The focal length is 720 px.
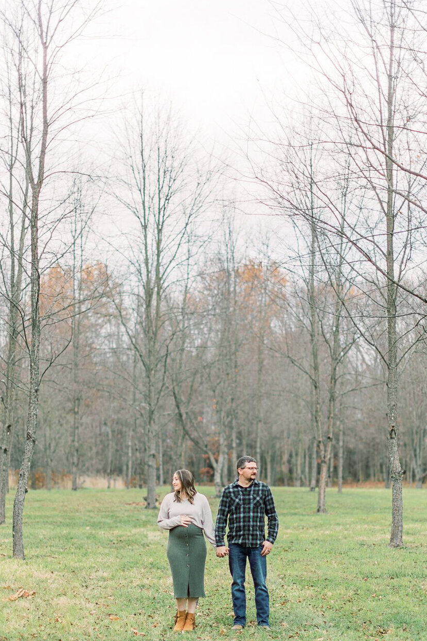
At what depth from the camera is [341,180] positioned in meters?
12.6

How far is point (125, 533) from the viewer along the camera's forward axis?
1639 cm

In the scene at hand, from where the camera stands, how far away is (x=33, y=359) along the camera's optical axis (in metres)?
12.2

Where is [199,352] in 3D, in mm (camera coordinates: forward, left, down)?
(29864, 588, 1357)

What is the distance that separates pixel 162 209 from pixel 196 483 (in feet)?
99.6

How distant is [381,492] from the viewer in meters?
36.1

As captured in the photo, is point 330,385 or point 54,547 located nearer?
point 54,547

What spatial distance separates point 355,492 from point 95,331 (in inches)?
772

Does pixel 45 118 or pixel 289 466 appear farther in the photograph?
pixel 289 466

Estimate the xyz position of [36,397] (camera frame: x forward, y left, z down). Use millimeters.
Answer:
(12447, 3082, 1336)

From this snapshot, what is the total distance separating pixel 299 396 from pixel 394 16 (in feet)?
64.5

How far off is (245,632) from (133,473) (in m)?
46.1

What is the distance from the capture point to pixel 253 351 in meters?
40.0

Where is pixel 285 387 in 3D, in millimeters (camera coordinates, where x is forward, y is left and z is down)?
(44107, -4453, 4130)

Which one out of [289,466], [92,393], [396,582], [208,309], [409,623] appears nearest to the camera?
[409,623]

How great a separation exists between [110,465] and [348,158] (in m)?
40.5

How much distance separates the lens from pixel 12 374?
16.9 m

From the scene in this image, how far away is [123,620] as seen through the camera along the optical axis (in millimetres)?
8130

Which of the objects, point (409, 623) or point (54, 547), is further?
point (54, 547)

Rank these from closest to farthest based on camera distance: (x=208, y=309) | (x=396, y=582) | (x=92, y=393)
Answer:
1. (x=396, y=582)
2. (x=208, y=309)
3. (x=92, y=393)

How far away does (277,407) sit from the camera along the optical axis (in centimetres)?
4497

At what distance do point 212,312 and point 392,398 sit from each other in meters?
15.3

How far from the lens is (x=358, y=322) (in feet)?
86.0
